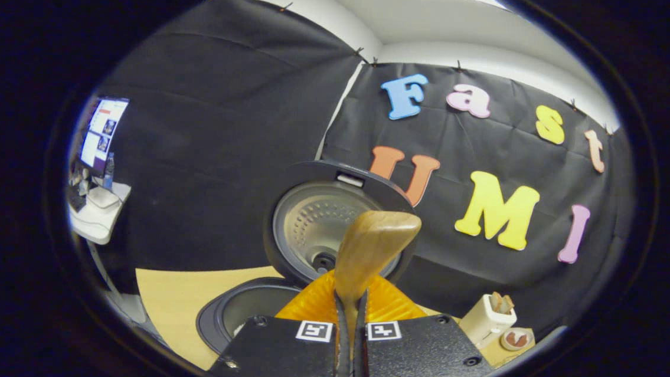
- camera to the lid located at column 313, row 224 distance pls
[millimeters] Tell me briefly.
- 264 millimetres.
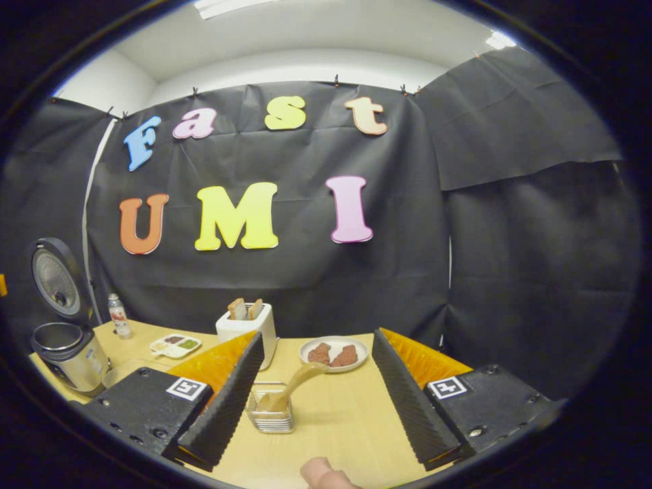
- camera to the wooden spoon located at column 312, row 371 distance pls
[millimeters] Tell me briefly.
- 269 millimetres.
